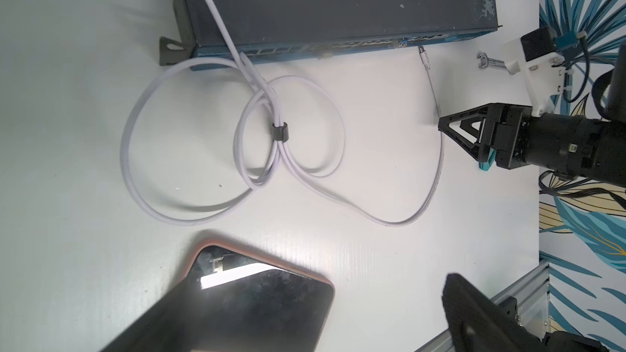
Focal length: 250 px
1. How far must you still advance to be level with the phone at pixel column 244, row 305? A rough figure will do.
7 centimeters.
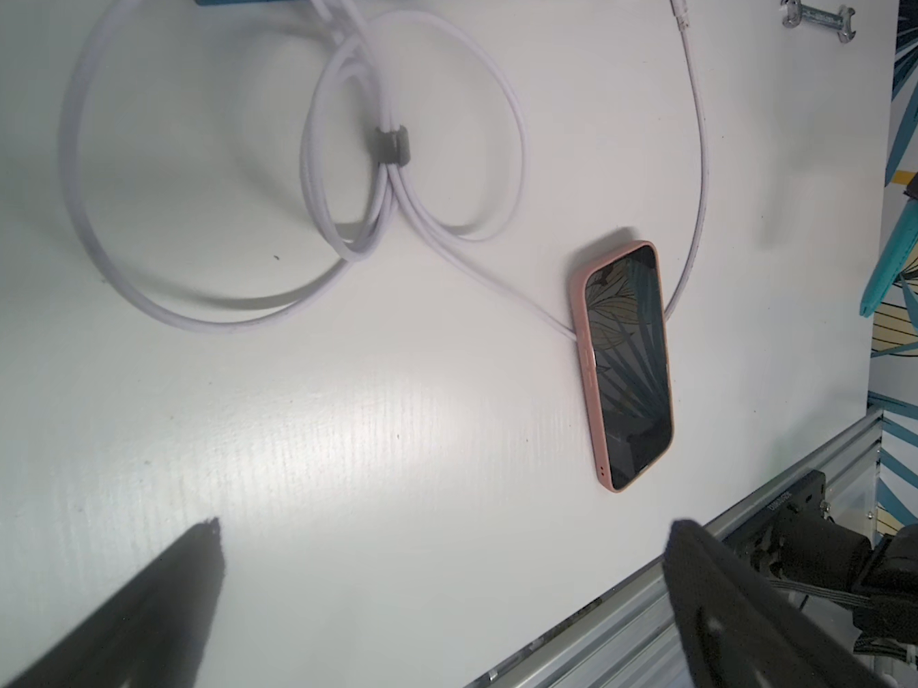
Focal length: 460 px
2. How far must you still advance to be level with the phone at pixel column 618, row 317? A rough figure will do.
19 centimeters.
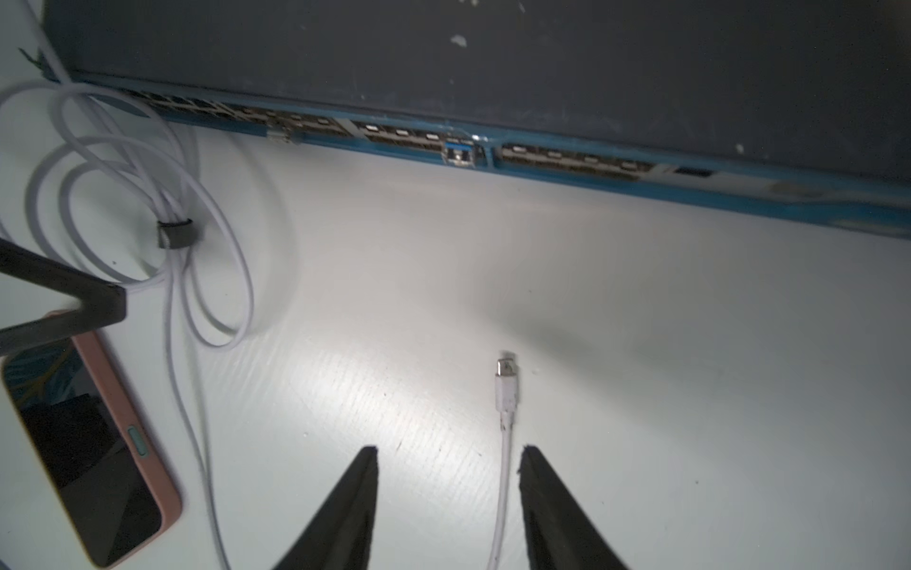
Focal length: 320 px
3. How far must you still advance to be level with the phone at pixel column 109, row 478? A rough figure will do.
6 centimeters.
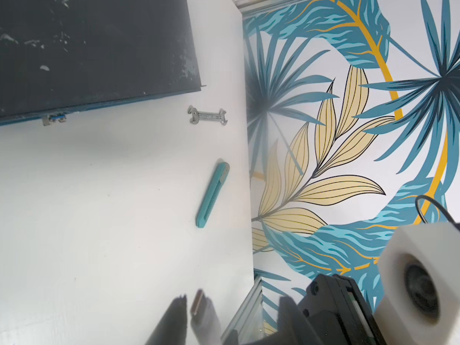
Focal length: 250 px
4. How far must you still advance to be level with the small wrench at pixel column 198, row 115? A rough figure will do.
38 centimeters.
